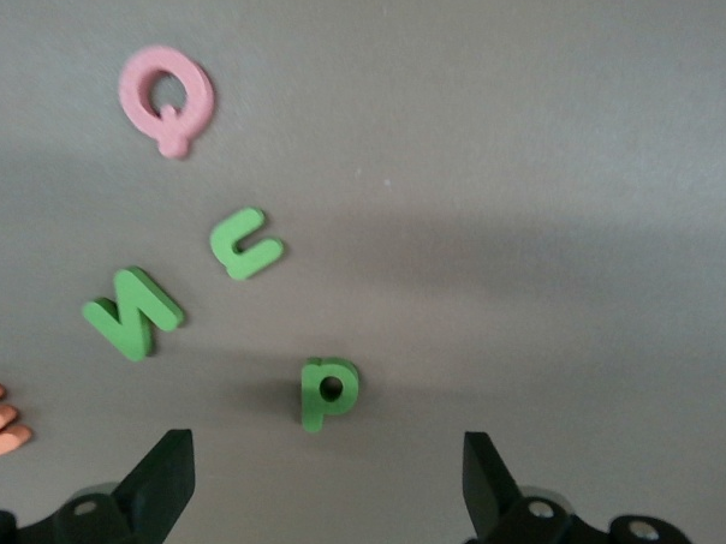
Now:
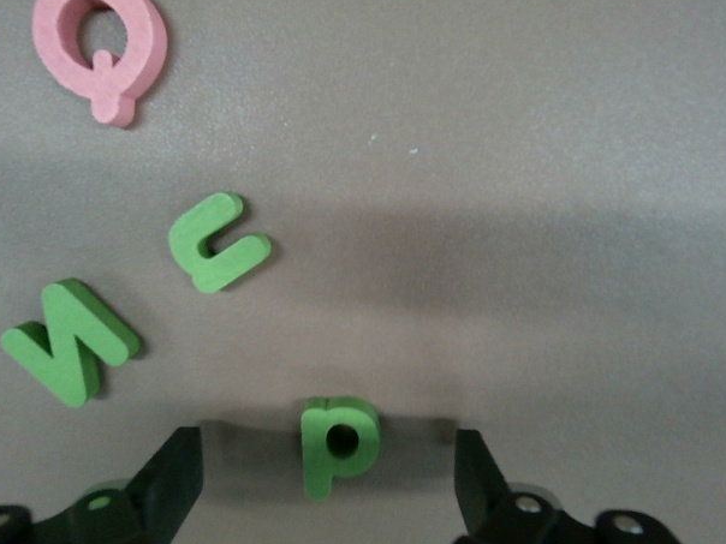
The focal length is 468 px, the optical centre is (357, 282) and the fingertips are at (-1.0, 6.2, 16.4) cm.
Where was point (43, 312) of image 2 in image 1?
[115, 291]
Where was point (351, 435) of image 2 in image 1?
[337, 384]
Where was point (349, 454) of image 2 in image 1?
[335, 398]
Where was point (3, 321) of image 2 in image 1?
[83, 296]
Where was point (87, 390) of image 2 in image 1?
[144, 349]
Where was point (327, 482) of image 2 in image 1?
[319, 418]
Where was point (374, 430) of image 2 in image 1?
[354, 381]
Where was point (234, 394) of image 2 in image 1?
[253, 354]
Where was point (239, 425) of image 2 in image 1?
[255, 376]
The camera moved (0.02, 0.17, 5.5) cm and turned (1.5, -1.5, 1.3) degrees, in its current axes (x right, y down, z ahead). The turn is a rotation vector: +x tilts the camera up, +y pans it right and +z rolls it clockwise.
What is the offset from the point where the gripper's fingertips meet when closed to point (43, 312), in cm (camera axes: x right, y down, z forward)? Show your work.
Same point in image 1: (115, 291)
Lens distortion: small
With the camera's turn undone = (115, 291) rotated by (-1.5, 1.5, -1.3) degrees = (130, 308)
Shift in x = 130 - 43 = 87 px
Pixels from centre = 130 - 357 = -227 px
Depth = (focal length * move right - pixels from centre * move ahead) / shift = (468 * 0.02 - (-227) * 5.5) / 87 = (9.36 - (-1248.5)) / 87 = 1257.86 / 87 = 14.5 cm
Right of the camera = (x - centre x) * depth / focal length = (43 - 357) * 14.5 / 468 = -9.7 cm
Down from the camera = (y - centre y) * depth / focal length = (312 - 282) * 14.5 / 468 = 0.9 cm
From the fingertips = (right, down, depth) - fingertips = (-9.7, 0.9, 14.5) - (-1.0, 6.2, 16.4) = (-8.7, -5.3, -1.9) cm
Would closing now pinch that exact spot? no
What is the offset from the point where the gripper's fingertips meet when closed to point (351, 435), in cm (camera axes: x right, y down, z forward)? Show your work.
Same point in image 1: (337, 384)
Lens distortion: small
With the camera's turn undone = (337, 384) rotated by (-1.5, 1.5, -1.3) degrees = (352, 397)
Shift in y = 397 - 435 = -38 px
Pixels from centre = 397 - 282 = 115 px
Depth = (focal length * move down - pixels from centre * move ahead) / shift = (468 * 0.17 - 115 * 5.5) / (-38) = (79.56 - 632.5) / (-38) = -552.94 / (-38) = 14.6 cm
Right of the camera = (x - centre x) * depth / focal length = (351 - 357) * 14.6 / 468 = -0.2 cm
Down from the camera = (y - centre y) * depth / focal length = (435 - 282) * 14.6 / 468 = 4.8 cm
From the fingertips = (right, down, depth) - fingertips = (-0.2, 4.8, 14.6) - (-1.0, 6.2, 16.4) = (0.8, -1.4, -1.8) cm
Would closing now pinch that exact spot? maybe
